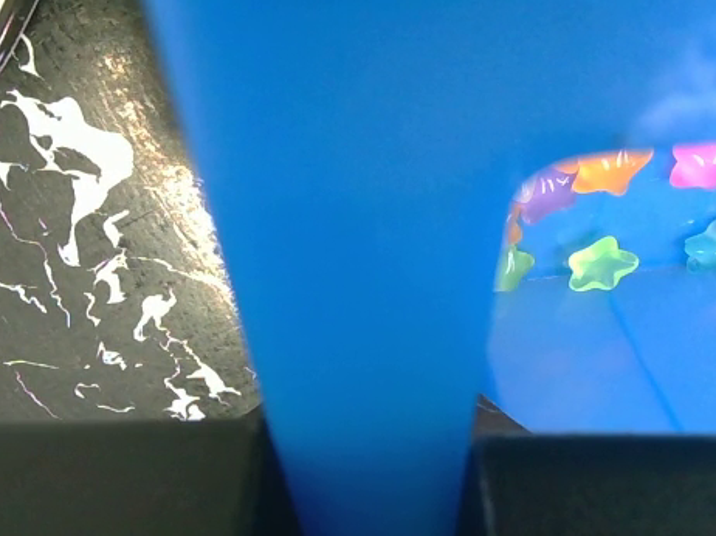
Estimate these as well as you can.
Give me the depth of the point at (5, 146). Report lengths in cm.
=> 19.0
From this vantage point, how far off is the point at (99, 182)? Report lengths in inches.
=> 7.9
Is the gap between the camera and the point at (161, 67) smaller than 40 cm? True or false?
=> True
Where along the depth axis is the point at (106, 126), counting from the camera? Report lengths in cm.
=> 19.3
